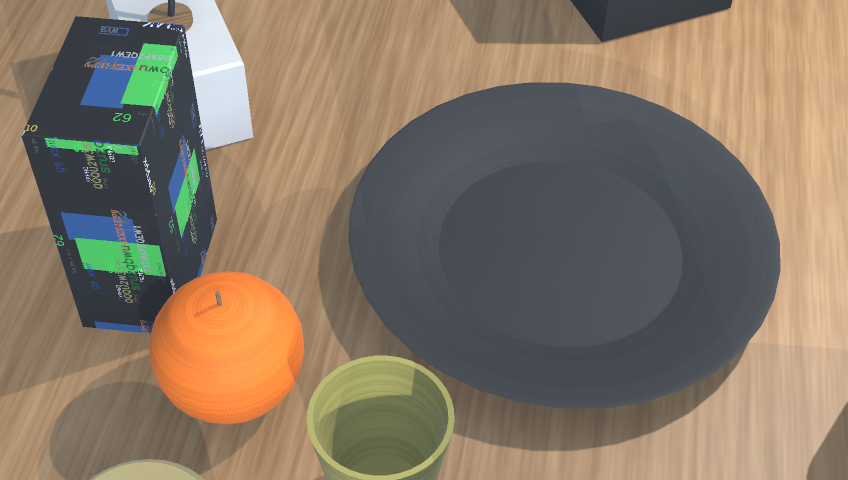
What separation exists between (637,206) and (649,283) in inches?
2.50

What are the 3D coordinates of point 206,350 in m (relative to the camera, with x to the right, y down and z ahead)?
(-0.112, 0.057, 0.652)

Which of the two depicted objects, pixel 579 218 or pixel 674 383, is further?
pixel 579 218

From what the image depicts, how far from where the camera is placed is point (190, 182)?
28.65 inches

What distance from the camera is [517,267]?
0.777 m

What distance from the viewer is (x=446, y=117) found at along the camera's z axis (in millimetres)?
839

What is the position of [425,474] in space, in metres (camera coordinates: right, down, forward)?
(0.001, 0.113, 0.608)

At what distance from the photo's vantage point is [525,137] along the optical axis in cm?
84.3

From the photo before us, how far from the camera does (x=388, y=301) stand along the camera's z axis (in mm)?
738

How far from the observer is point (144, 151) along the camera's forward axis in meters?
0.631

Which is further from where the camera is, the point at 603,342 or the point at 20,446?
the point at 603,342

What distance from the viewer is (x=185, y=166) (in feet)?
2.340

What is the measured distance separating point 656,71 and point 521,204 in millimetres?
169

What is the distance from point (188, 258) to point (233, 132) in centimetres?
13.1

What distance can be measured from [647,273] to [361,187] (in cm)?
18.6

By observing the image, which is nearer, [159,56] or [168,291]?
[159,56]

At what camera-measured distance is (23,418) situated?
0.706 m
